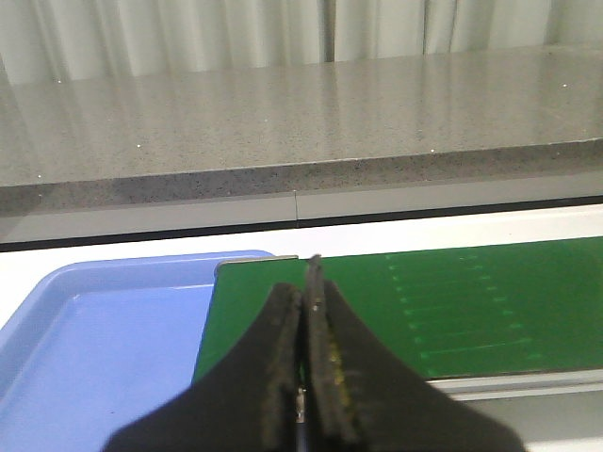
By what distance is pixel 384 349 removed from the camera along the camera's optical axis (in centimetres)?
8.0

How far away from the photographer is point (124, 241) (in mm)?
624

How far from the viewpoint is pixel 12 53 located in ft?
3.432

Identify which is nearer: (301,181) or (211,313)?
(211,313)

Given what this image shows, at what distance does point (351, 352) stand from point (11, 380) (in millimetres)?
447

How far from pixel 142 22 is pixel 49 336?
78.0 cm

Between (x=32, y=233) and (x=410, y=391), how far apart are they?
0.661 meters

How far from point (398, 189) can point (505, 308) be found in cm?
26.6

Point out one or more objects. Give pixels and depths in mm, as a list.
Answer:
- blue tray (94, 330): 470 mm
- belt (451, 300): 371 mm

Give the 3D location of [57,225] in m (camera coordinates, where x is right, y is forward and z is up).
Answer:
(-0.321, 0.610, -0.027)

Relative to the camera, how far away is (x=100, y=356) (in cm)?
43.7

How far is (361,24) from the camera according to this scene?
3.476 ft

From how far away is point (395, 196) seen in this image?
0.608 metres

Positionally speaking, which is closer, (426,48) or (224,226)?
(224,226)

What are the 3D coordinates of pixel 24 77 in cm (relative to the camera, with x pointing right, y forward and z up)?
(-64.2, 107.6, 29.4)

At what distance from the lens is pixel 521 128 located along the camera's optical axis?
0.634 meters

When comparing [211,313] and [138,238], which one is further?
[138,238]

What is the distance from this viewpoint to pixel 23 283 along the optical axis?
54.9cm
